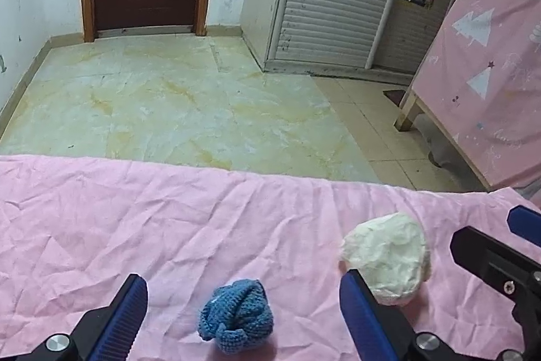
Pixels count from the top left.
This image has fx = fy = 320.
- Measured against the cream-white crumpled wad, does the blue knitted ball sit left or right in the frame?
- left
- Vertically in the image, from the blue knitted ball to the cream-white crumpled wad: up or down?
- up
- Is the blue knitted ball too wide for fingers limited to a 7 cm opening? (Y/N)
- N
